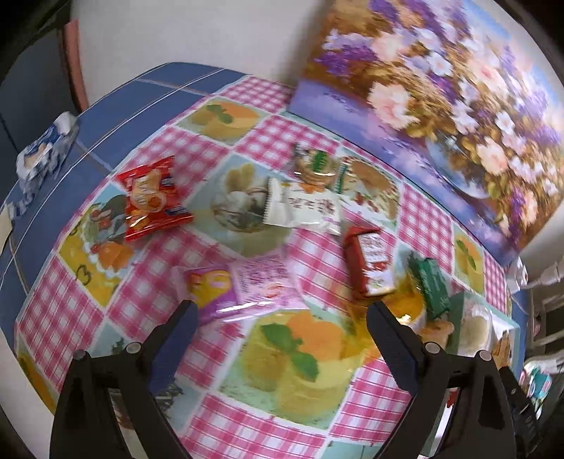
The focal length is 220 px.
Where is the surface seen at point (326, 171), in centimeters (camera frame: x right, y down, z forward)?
(5.4, -8.5, 24.7)

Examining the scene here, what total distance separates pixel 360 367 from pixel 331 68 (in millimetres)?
402

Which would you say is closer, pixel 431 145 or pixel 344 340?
pixel 344 340

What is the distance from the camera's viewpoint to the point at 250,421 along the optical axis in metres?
0.140

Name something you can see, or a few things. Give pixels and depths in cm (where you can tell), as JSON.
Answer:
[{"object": "orange bag", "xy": [405, 307], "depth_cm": 16.6}, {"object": "red snack bag", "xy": [152, 198], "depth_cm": 17.5}, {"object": "pink snack pack", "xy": [236, 282], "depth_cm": 15.8}, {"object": "flower painting", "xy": [441, 71]}, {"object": "blue-white wrapper", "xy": [46, 148]}, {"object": "green pack", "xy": [432, 282], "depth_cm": 20.8}]

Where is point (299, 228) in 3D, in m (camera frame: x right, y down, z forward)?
(0.019, -0.014, 0.231)

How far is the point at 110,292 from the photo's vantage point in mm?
160

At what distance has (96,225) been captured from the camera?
183mm

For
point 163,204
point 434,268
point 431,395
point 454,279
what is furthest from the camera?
point 454,279

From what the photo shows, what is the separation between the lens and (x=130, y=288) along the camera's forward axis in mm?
168

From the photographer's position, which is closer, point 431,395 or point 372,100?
point 431,395

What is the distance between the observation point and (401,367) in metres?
0.068

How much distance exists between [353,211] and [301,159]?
0.300ft

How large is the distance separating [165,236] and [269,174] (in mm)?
142

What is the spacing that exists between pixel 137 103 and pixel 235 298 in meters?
0.419

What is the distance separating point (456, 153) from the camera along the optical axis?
244mm

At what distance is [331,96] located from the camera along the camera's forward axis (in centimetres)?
28.3

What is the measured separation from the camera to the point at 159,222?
0.188 meters
